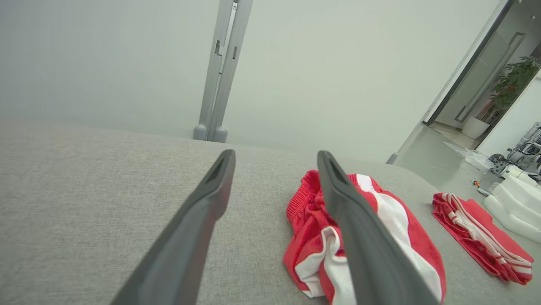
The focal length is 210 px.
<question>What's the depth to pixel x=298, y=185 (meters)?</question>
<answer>0.34 m</answer>
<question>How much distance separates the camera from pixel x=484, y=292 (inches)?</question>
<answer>11 in</answer>
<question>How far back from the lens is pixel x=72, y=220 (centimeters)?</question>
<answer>18 cm</answer>
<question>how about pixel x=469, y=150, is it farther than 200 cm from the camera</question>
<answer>yep</answer>
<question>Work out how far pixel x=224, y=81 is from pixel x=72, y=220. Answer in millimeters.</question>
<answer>515 mm</answer>
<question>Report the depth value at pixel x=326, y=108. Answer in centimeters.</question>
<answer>79 cm</answer>
